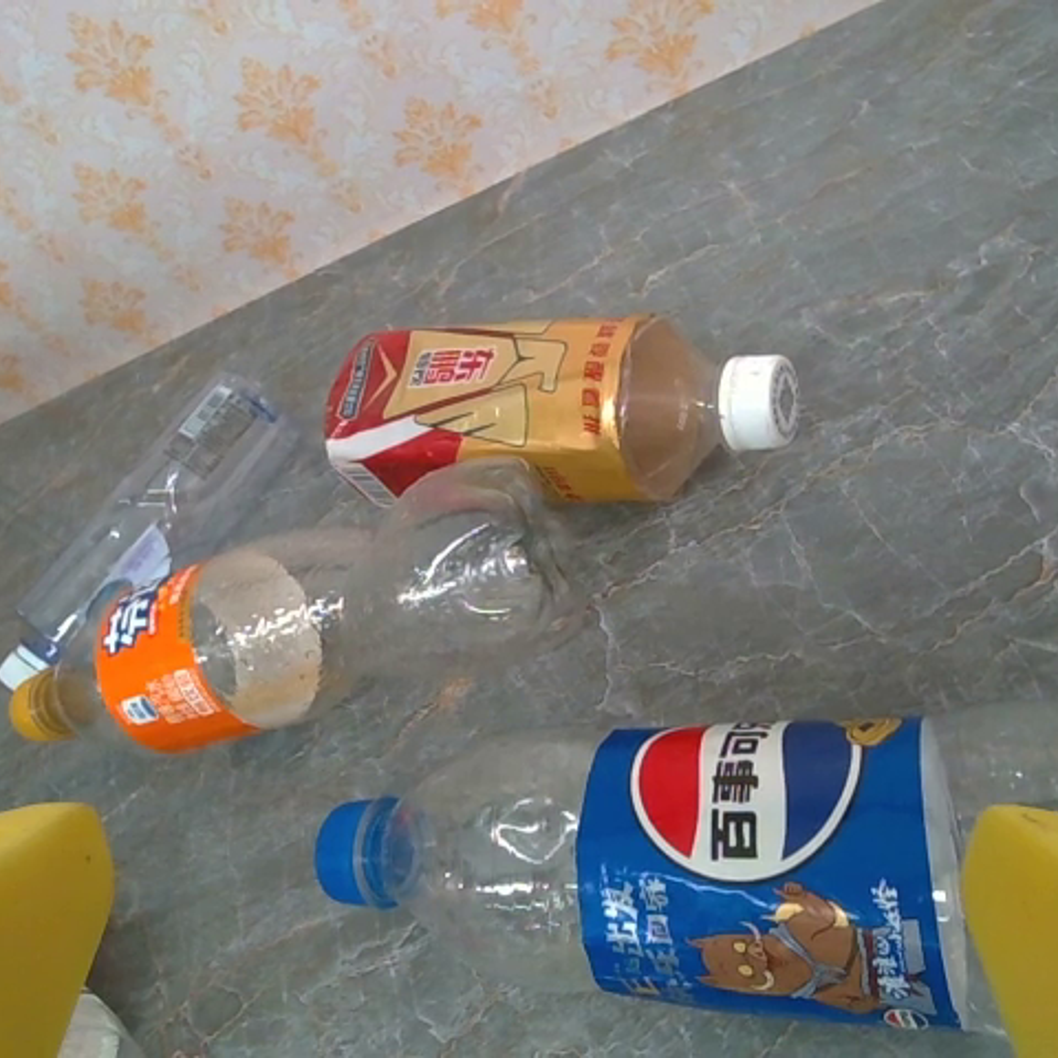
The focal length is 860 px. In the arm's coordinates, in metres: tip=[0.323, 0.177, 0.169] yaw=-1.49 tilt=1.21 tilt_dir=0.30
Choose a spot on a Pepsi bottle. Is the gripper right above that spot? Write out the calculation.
Pepsi bottle: at (757, 869)
Spot straight below the gripper: (826, 1024)
Error right in the picture ≈ -0.004 m
Error up in the picture ≈ 0.025 m
Picture right, in the arm's axes = (cos(yaw), sin(yaw)) = (cos(-1.49), sin(-1.49)) = (0.081, -0.997)
Picture up, in the arm's axes = (-sin(yaw), cos(yaw)) = (0.997, 0.081)
Move = error right × picture right + error up × picture up = -0.004 × (0.081, -0.997) + 0.025 × (0.997, 0.081) = (0.025, 0.006) m
Target = tip + move = (0.323, 0.177) + (0.025, 0.006) = (0.348, 0.183) m
Length of the move = √(0.025² + 0.006²) = 0.026 m
Lined up (within 0.02 m)? 0.026 ≥ 0.02, so no
